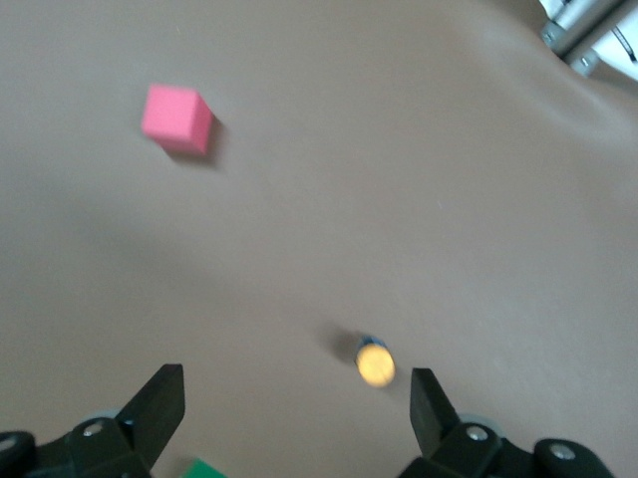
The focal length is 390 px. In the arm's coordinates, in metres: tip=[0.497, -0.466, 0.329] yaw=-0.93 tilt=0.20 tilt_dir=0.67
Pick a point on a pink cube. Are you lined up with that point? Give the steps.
Pink cube: at (177, 117)
Going straight down, the gripper lands at: (317, 319)
Gap right in the image: about -0.159 m
Gap up in the image: about 0.246 m
Image right, in the arm's axes = (cos(yaw), sin(yaw)) = (cos(-0.93), sin(-0.93)) = (0.598, -0.802)
Image up, in the arm's axes = (-sin(yaw), cos(yaw)) = (0.802, 0.598)
Move = gap right * image right + gap up * image up = -0.159 * (0.598, -0.802) + 0.246 * (0.802, 0.598) = (0.102, 0.275) m
Goal = tip + move = (0.497, -0.466) + (0.102, 0.275) = (0.599, -0.191) m
Length of the move = sqrt(0.102^2 + 0.275^2) = 0.293 m
Lined up (within 0.02 m)? 0.293 >= 0.02, so no
